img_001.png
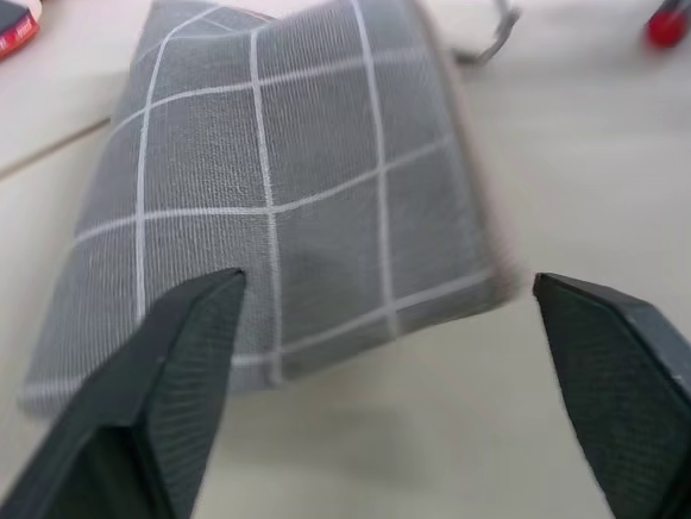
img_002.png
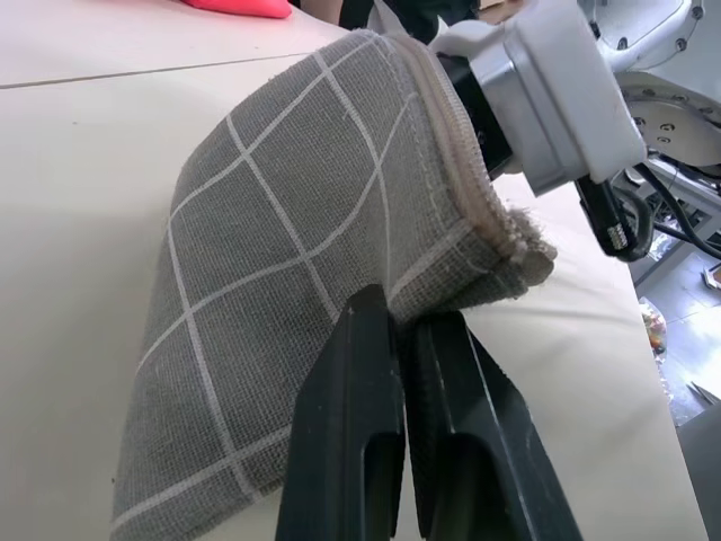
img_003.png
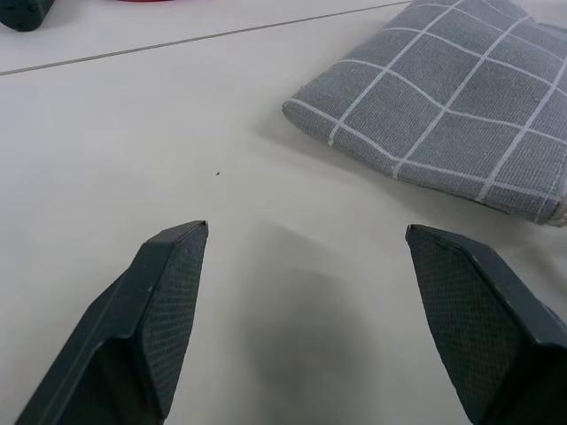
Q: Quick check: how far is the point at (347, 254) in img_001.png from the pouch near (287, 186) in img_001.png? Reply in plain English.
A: The distance of the point at (347, 254) in img_001.png from the pouch near (287, 186) in img_001.png is about 0.030 meters.
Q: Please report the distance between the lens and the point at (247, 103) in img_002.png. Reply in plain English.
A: The image puts the point at (247, 103) in img_002.png at a depth of 0.143 meters.
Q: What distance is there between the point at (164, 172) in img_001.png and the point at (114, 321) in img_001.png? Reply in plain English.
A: A string stretched from the point at (164, 172) in img_001.png to the point at (114, 321) in img_001.png would measure 0.046 meters.
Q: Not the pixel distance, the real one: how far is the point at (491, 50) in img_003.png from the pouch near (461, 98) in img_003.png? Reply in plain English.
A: The distance of the point at (491, 50) in img_003.png from the pouch near (461, 98) in img_003.png is about 0.041 meters.
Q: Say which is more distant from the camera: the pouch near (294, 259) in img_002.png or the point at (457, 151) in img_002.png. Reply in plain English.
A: For the pouch near (294, 259) in img_002.png versus the point at (457, 151) in img_002.png, the deeper object is the pouch near (294, 259) in img_002.png.
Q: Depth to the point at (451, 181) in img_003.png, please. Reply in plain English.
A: Looking through the camera, the point at (451, 181) in img_003.png is about 0.144 meters away.
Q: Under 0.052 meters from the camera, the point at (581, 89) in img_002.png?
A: No.
